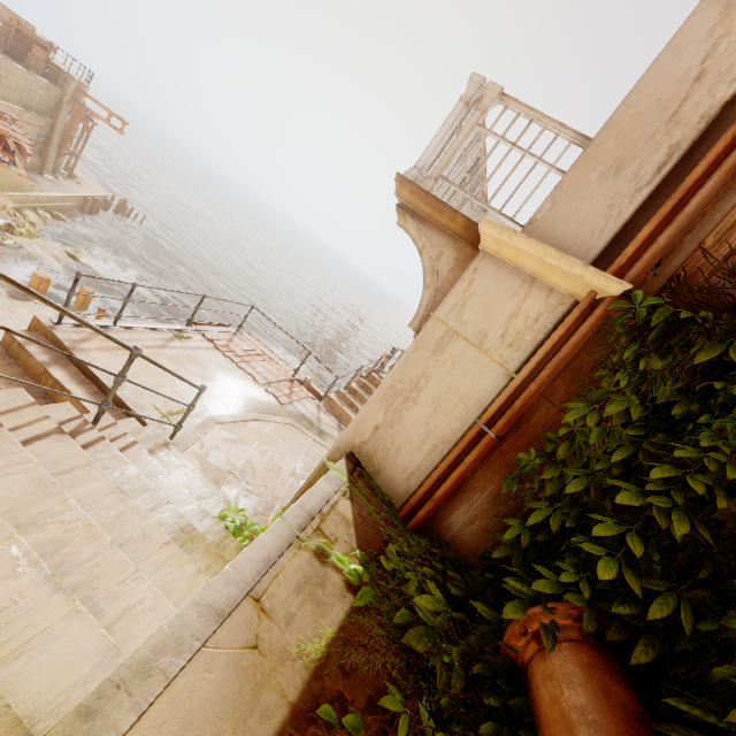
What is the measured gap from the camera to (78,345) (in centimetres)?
607

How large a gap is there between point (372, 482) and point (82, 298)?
17239 millimetres

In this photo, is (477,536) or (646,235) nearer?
(646,235)

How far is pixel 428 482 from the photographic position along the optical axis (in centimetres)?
306

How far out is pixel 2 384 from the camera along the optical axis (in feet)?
16.8

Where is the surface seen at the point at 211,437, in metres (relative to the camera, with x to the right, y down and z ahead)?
(-2.54, 1.12, 5.95)

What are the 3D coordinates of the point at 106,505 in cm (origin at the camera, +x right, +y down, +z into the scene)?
(-191, 100, 268)

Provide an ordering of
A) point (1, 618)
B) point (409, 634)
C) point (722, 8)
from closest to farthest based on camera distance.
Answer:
point (1, 618), point (409, 634), point (722, 8)

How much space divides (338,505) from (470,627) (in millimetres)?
1131

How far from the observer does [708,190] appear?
2.41m

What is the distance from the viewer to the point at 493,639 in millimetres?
2150

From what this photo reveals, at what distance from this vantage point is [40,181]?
25641 mm

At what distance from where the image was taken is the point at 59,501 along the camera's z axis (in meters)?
2.31

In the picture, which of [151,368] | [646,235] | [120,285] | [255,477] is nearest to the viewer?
[646,235]

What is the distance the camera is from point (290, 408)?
904 cm

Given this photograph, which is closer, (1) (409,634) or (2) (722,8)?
(1) (409,634)

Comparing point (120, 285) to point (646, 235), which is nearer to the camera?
point (646, 235)

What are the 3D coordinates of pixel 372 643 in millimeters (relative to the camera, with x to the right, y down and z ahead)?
(21, 1420, 1897)

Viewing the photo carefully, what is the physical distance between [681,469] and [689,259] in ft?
5.51

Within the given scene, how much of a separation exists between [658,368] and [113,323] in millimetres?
8376

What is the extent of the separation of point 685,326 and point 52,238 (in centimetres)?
3260

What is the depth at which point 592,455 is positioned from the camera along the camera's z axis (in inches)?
96.3

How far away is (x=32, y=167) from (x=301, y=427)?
32.1 meters
